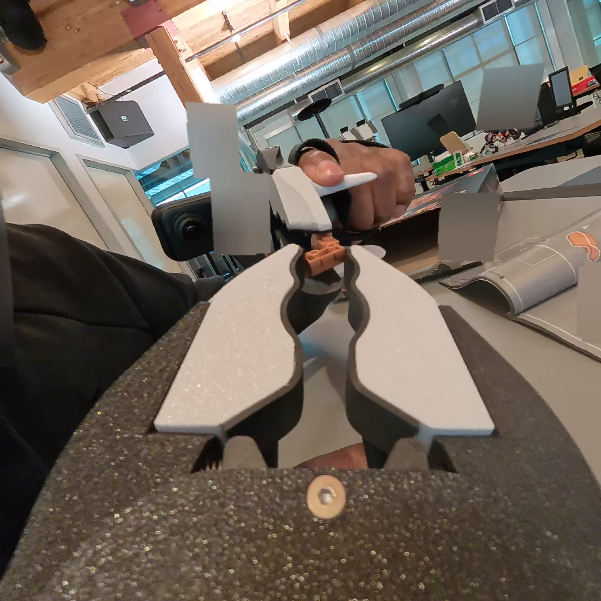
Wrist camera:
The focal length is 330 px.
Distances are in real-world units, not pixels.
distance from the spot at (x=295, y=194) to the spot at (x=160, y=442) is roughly 119 mm
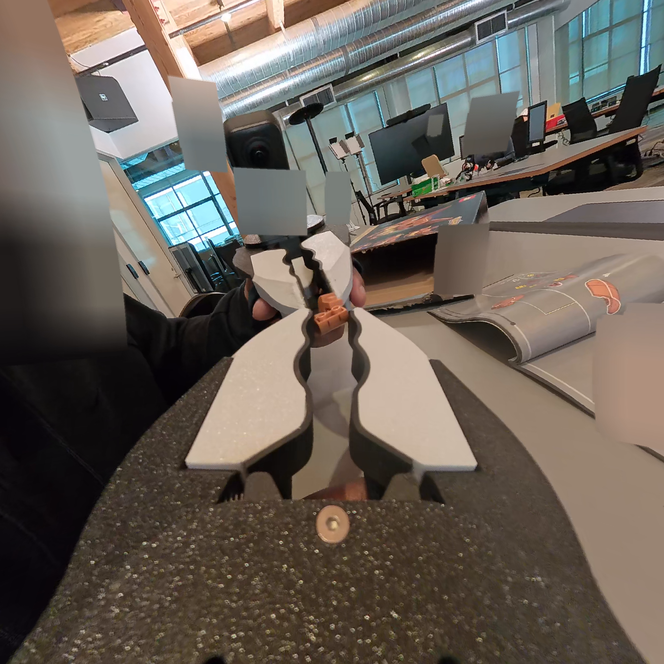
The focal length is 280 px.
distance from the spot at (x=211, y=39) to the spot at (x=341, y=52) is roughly 1813 mm
